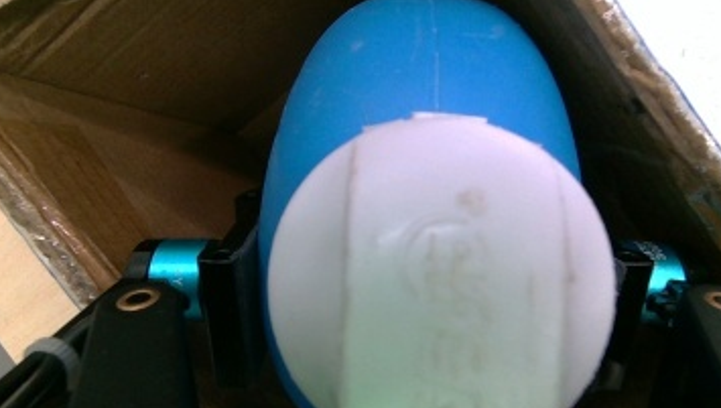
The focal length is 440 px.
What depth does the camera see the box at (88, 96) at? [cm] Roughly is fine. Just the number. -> 12
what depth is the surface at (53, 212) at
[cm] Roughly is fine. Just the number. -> 8
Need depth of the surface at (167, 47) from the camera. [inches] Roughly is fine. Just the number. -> 5
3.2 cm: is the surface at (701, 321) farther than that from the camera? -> Yes
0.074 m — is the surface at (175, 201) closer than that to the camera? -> No
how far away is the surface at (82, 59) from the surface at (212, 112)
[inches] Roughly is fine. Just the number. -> 3
